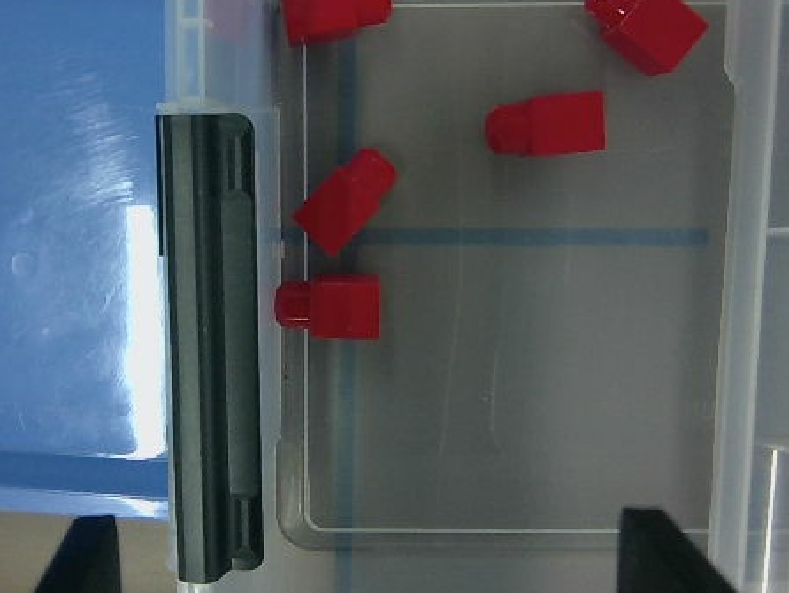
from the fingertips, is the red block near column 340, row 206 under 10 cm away No
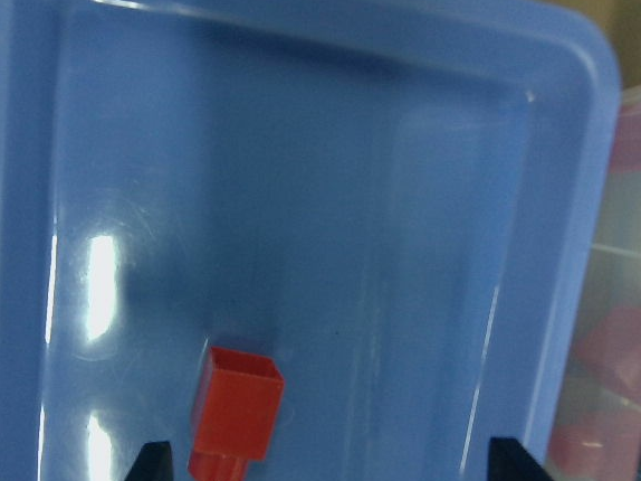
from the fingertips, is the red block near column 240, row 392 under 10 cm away Yes
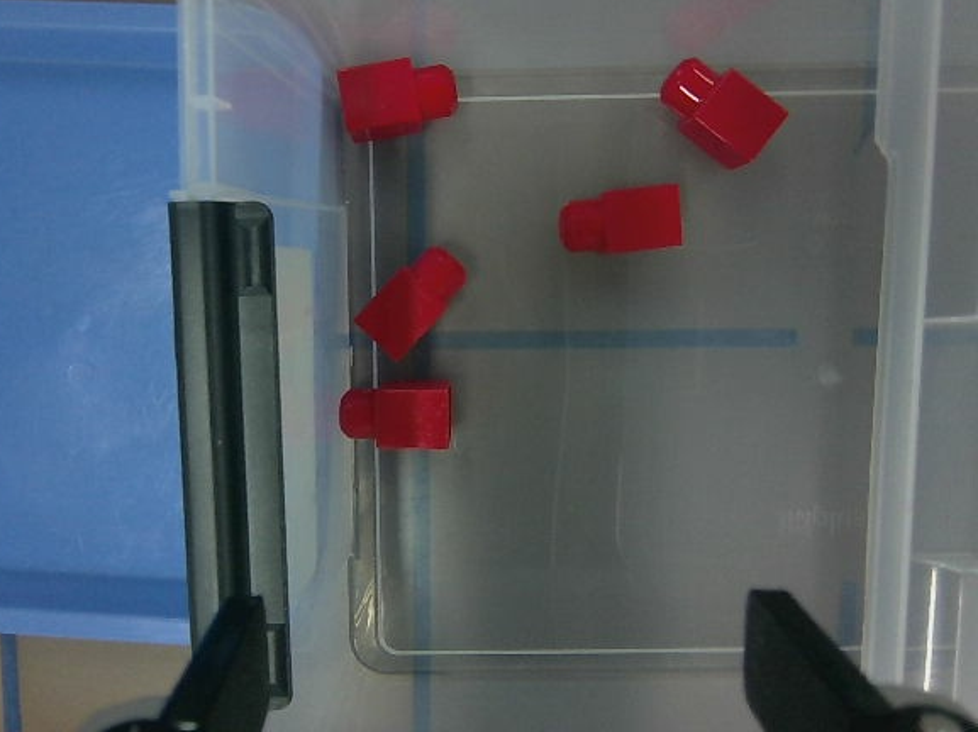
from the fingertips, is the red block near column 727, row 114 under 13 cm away No
